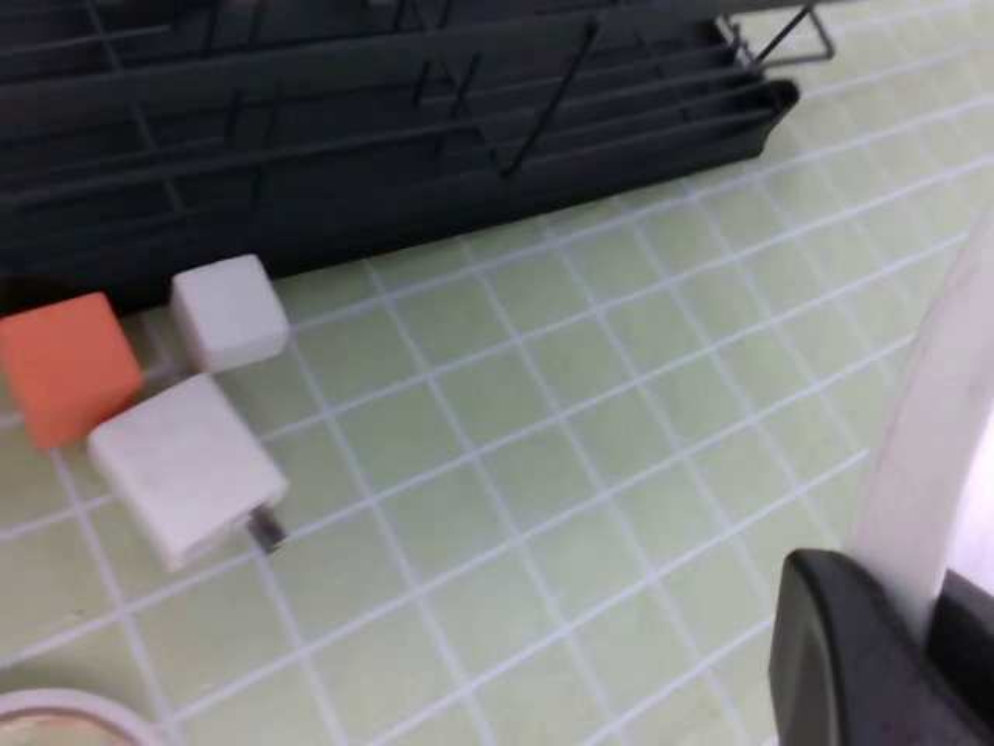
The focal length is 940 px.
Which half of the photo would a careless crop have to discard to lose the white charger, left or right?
Left.

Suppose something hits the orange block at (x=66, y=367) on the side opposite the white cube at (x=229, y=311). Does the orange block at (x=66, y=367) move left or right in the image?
Right.

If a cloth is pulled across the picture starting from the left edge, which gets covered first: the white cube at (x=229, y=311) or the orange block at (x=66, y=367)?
The orange block.

